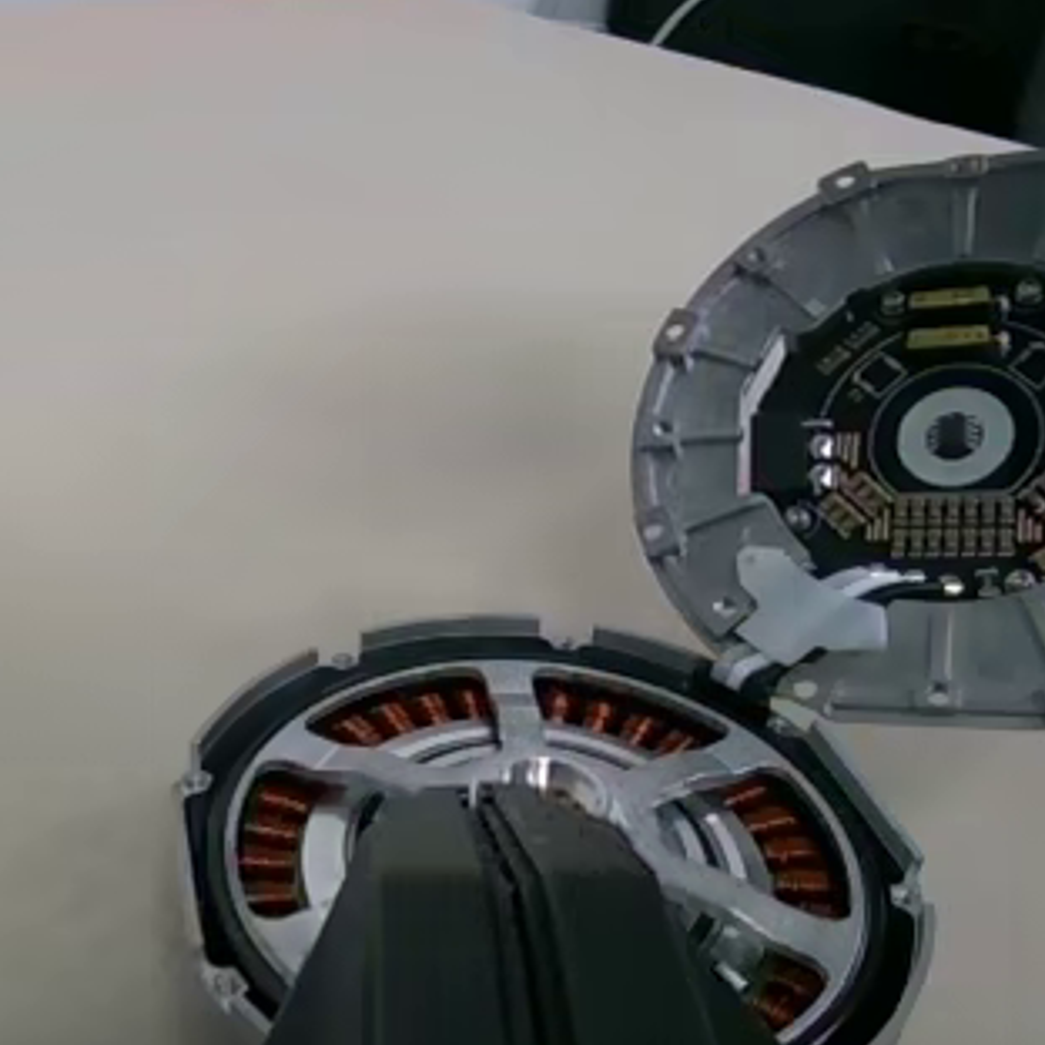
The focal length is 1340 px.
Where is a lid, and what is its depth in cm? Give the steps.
Location: (986, 443)
Edges: (988, 159), (988, 721)
Apparent span = 721 − 159 = 562 px
Actual span ≈ 7.1 cm
Depth = focal length × actual span / apparent span = 1340 × 7.1 / 562 = 16.9 cm
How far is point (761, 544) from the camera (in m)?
0.177
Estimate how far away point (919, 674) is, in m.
0.162
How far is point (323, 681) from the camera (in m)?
0.169
